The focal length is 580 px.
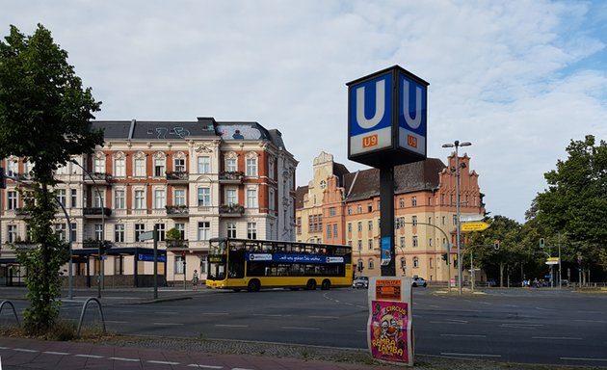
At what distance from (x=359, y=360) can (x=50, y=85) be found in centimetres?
997

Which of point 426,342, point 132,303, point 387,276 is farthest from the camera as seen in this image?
point 132,303

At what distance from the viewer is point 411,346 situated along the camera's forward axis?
9.20 m

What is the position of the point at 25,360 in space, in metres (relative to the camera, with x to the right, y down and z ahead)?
(-4.68, 2.96, 9.77)

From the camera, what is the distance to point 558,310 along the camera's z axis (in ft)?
82.0

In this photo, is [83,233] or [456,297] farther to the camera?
[83,233]

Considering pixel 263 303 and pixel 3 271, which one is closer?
pixel 263 303

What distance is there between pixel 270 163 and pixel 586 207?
31.5 meters

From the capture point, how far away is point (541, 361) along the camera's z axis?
10664 mm

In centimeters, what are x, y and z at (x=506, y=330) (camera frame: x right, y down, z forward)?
(565, 407, 1616)

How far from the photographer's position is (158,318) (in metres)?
20.4

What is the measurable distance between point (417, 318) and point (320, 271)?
27167mm

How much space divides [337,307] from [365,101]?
1730cm

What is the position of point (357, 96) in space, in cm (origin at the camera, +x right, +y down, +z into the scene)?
(97, -157, 1034)

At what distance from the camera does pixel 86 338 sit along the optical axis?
42.2 feet

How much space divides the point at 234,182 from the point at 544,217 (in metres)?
30.6

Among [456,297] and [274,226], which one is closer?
[456,297]

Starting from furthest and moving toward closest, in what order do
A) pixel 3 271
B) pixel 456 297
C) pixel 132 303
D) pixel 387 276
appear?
pixel 3 271 > pixel 456 297 > pixel 132 303 > pixel 387 276

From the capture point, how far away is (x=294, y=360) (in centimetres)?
1001

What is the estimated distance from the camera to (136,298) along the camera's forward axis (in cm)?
3362

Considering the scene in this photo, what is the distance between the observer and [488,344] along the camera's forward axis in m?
13.2

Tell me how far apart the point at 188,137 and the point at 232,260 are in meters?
23.1

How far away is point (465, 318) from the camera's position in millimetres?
20391
